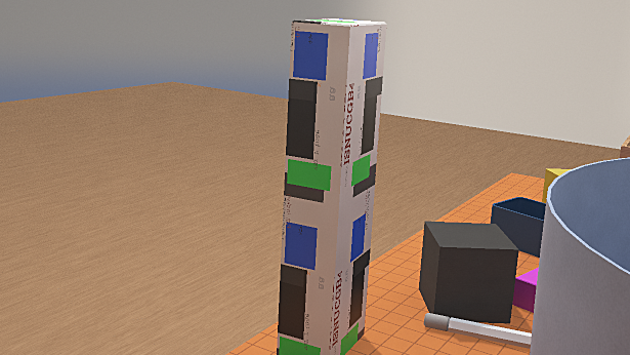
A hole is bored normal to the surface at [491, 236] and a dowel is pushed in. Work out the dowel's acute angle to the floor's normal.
0 degrees
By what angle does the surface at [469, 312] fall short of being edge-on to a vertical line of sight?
0 degrees
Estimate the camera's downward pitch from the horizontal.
15 degrees
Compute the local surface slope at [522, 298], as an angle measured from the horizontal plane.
90 degrees
